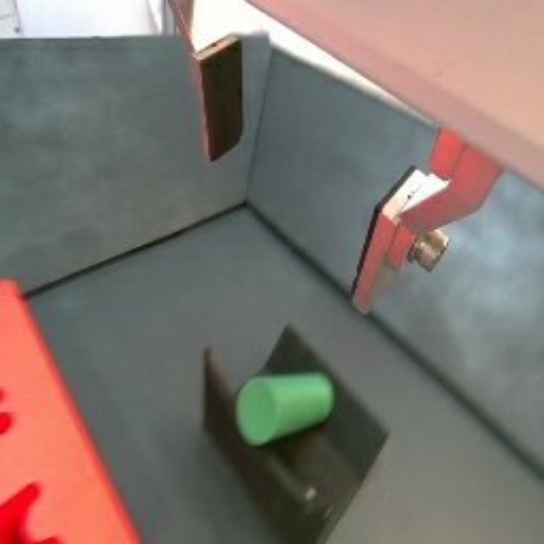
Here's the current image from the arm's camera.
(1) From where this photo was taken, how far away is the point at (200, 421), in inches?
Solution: It's roughly 11.7 inches from the lens.
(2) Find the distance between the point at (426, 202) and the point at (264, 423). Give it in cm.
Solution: Roughly 15.9 centimetres in a straight line.
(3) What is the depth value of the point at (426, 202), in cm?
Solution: 9.5 centimetres or so.
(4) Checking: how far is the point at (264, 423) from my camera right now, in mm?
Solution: Estimated at 218 millimetres.
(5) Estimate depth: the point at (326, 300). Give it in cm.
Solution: Estimated at 42.4 centimetres.
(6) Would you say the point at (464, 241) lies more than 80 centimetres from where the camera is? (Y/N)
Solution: N
